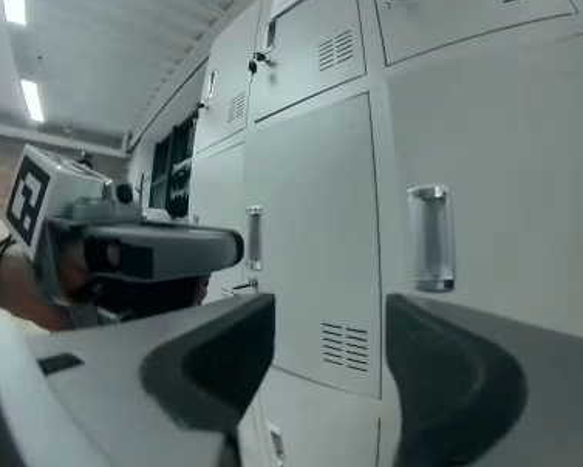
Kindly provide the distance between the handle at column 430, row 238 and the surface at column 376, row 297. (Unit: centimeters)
Roughly 9.9 centimetres in a straight line.
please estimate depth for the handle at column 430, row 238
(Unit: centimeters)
I'd estimate 21.7 centimetres.
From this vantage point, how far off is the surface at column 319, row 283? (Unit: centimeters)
Close to 33.0 centimetres.
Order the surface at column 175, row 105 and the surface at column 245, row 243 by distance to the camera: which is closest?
The surface at column 245, row 243, I think.
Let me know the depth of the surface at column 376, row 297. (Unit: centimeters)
The surface at column 376, row 297 sits about 27.3 centimetres away.
